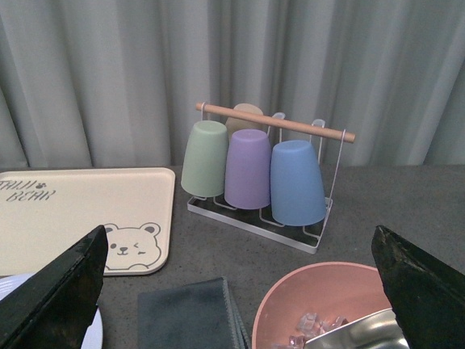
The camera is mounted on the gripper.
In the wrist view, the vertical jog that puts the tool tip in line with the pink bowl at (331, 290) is 22.8 cm down.
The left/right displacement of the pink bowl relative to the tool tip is 12.8 cm to the right.
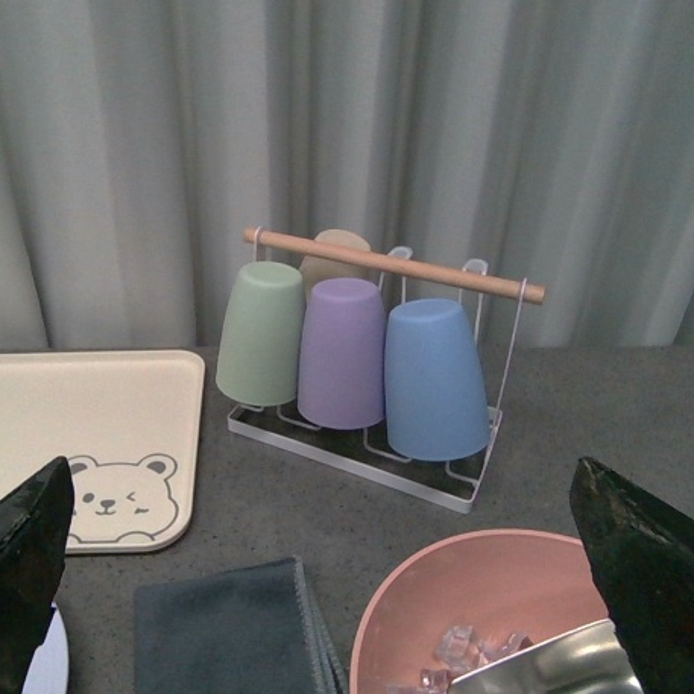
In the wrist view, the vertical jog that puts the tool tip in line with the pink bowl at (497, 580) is 22.7 cm down.
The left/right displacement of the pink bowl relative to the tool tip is 12.8 cm to the right.
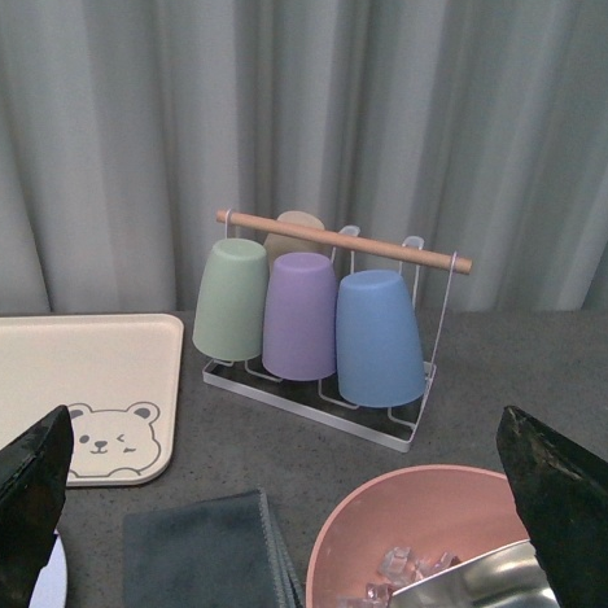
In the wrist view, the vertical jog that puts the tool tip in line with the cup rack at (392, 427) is 28.7 cm down.
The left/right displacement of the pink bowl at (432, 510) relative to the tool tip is 12.8 cm to the right.
